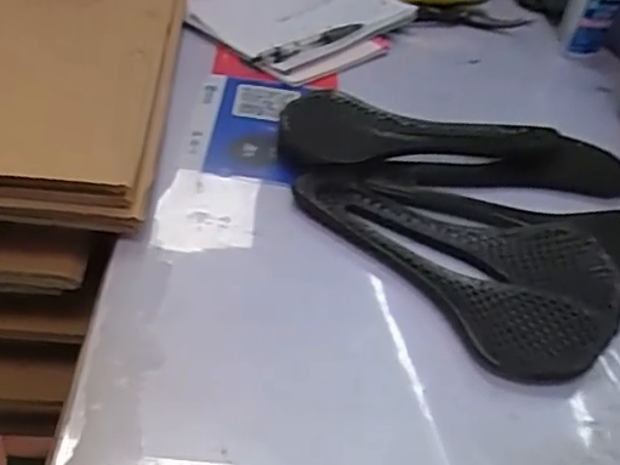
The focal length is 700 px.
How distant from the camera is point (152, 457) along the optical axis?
1.107ft

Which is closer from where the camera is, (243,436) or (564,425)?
(243,436)

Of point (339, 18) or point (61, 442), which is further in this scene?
point (339, 18)

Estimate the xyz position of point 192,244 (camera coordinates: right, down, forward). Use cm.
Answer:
(-8.0, 0.8, 46.6)

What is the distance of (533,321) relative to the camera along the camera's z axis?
436 millimetres

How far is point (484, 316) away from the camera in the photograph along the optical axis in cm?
43.7

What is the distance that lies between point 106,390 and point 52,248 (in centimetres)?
13.2

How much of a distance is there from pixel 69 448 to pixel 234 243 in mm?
186

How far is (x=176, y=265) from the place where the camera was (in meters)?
0.44

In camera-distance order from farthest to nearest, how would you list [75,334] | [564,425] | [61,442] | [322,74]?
[322,74]
[75,334]
[564,425]
[61,442]

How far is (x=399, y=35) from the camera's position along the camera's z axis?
735 millimetres

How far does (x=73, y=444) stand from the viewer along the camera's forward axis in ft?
1.09

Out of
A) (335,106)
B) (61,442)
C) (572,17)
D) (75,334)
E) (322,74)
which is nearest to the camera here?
(61,442)

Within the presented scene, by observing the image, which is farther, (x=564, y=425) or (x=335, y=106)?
(x=335, y=106)

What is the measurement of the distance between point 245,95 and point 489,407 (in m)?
0.35

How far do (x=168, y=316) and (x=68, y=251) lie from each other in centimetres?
9.5

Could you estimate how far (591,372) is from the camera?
1.378 ft

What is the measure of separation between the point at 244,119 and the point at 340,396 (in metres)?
0.29

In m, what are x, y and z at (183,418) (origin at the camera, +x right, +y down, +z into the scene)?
(-0.066, 0.097, 0.358)

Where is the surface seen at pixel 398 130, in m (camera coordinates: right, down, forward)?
(0.070, -0.082, 0.573)

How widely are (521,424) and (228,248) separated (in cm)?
20.8

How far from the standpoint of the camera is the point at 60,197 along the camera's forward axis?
42.6 cm

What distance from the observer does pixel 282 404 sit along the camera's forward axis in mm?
380
